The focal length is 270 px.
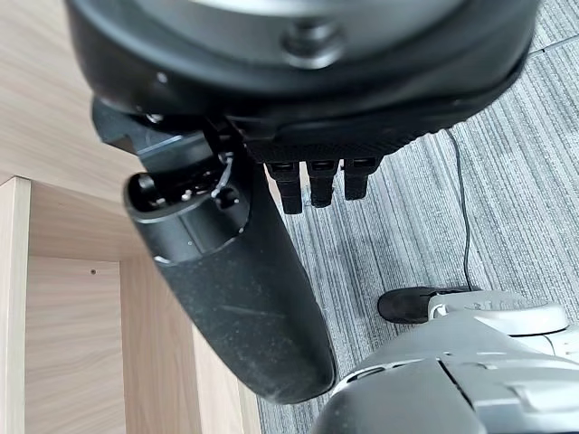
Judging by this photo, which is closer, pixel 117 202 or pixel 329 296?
pixel 117 202

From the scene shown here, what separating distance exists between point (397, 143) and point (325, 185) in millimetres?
54

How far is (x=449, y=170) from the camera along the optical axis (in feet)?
1.829

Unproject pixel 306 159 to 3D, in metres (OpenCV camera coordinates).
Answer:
(0.005, -0.018, 0.075)

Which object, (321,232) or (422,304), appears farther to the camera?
(321,232)

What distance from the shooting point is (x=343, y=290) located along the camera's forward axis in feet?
1.971

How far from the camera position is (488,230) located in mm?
514

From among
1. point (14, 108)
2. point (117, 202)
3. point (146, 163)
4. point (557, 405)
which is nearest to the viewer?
point (146, 163)

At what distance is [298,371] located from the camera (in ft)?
0.330

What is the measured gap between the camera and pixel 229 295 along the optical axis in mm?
78

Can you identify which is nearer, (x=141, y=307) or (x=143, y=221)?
(x=143, y=221)

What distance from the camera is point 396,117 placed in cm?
6.1

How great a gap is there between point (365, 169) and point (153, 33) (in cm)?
7.6

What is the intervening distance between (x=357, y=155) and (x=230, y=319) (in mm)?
60

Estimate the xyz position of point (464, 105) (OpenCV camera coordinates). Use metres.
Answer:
(0.039, -0.026, 0.061)

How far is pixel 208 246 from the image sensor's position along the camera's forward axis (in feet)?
0.229

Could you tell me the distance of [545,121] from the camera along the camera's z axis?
50.5 cm

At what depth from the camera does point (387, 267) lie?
0.573 meters

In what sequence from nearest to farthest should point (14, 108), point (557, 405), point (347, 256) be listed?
point (557, 405) < point (14, 108) < point (347, 256)

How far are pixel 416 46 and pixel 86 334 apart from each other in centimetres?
79.0

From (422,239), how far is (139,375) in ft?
2.304

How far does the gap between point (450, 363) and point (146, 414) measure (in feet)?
2.388

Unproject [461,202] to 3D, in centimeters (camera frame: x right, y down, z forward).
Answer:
(33.9, -4.2, 53.9)
